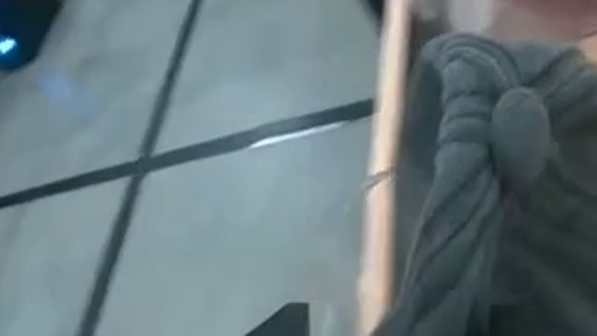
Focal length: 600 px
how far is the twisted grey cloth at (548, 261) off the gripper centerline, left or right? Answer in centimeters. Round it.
right: 3 centimeters

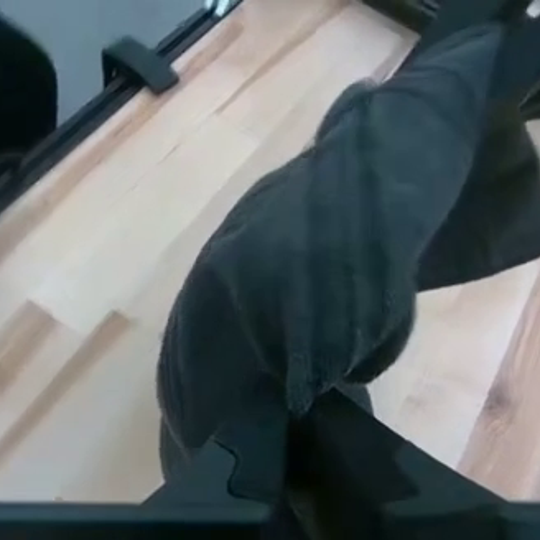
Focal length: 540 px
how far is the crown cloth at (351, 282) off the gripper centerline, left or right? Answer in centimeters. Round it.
right: 1 centimeter

